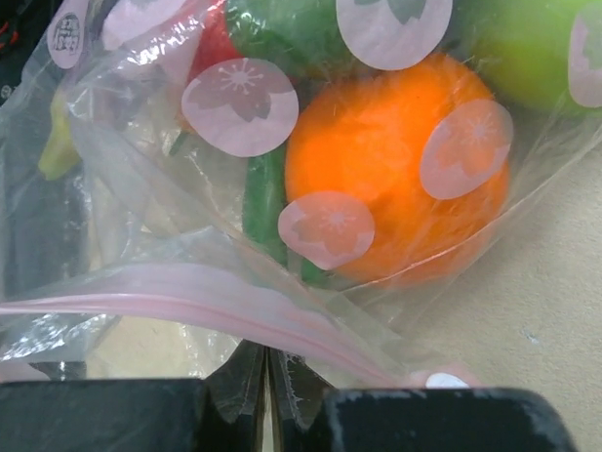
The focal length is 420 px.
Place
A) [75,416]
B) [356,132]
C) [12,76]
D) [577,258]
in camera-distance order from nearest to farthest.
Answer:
1. [75,416]
2. [356,132]
3. [577,258]
4. [12,76]

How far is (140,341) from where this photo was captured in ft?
0.756

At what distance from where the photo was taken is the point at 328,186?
0.131 m

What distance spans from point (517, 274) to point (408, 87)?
0.093 m

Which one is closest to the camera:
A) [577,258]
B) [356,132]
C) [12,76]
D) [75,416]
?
[75,416]

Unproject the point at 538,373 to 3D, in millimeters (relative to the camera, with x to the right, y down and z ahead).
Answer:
(90, 56, 166)

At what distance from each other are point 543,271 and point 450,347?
0.047 metres

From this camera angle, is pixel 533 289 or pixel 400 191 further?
pixel 533 289

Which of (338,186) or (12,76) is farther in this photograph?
(12,76)

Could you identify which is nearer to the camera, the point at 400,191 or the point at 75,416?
the point at 75,416

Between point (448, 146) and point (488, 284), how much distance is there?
0.241 ft

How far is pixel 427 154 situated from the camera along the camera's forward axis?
128mm

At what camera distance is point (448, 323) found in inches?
7.06

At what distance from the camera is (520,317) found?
0.170 metres

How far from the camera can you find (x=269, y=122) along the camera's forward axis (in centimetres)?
12.7

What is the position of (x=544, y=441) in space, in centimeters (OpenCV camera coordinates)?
(1.9, 1.7, 3.4)

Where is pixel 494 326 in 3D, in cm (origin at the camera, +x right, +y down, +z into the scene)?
(7.7, 4.0, 17.3)

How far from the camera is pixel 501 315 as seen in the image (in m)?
0.173

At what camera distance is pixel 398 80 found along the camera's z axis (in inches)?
4.98

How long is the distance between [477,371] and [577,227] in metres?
0.068

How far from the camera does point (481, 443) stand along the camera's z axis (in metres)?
0.034

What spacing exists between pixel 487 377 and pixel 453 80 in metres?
0.116

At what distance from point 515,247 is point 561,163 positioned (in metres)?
0.036
